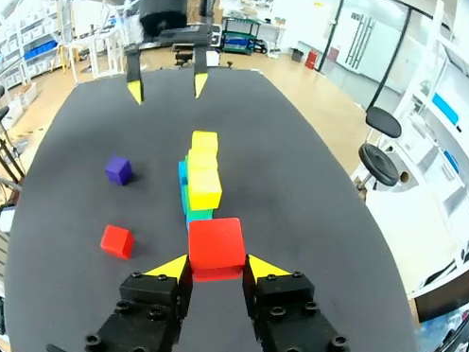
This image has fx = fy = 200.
Depth-wise, of the yellow cube seen at (204, 189) and the purple cube seen at (118, 170), the nearer is the yellow cube.
From the look of it, the red cube seen at (217, 248) is 4.0 in from the camera.
The span of the yellow cube seen at (204, 189) from edge to edge is 1.3 in.
Straight-line distance, the purple cube seen at (118, 170) to the yellow cube seen at (204, 189): 6.2 in.
